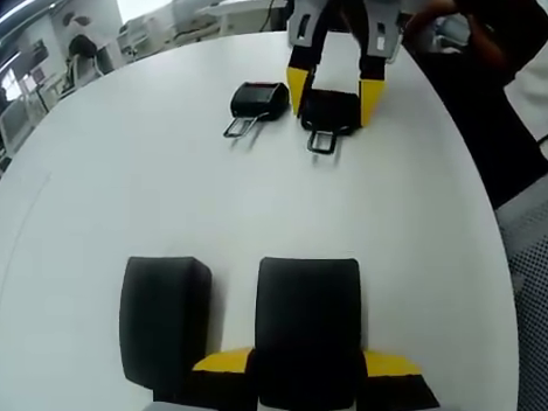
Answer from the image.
What's the spatial distance between the surface at column 510, row 272 and the surface at column 248, row 222? Answer in centimeters.
About 20.0 cm
What's the camera depth reading for the surface at column 245, row 187? Answer in centimeters.
About 17.9 cm
Give me the range from the camera to the surface at column 248, row 222. Answer in centimeters.
About 16.2 cm
Which one's nearer, the surface at column 215, row 158 or the surface at column 291, row 195?
The surface at column 291, row 195
Estimate the distance from the camera to the surface at column 226, row 150. Answer in centimeters.
About 20.6 cm
How far does the surface at column 510, row 272 lie from the point of view of this shot? Answer in centimeters.
About 11.7 cm
i need the depth for the surface at column 455, row 335
Answer in centimeters.
About 10.2 cm
